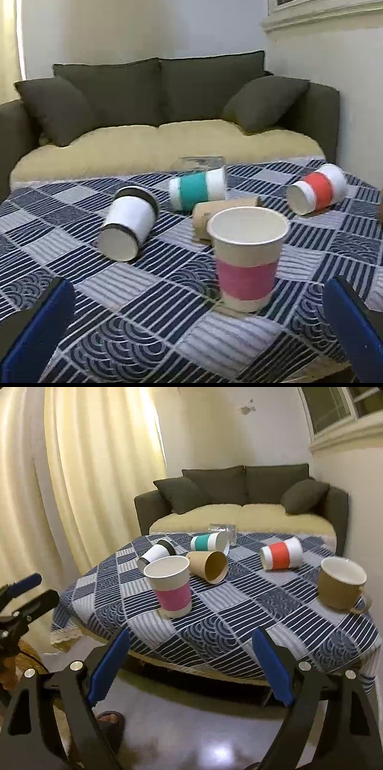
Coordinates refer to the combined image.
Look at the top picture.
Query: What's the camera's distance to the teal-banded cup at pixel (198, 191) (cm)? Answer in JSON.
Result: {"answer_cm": 49.4}
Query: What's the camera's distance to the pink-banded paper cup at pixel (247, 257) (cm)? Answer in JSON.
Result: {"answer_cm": 26.3}
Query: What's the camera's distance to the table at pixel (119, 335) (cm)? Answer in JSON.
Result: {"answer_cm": 26.8}
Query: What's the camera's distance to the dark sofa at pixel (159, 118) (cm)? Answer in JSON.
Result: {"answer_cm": 148.9}
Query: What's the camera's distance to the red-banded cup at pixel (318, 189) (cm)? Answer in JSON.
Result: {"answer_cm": 48.1}
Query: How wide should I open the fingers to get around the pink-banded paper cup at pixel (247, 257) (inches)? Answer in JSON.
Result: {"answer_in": 2.4}
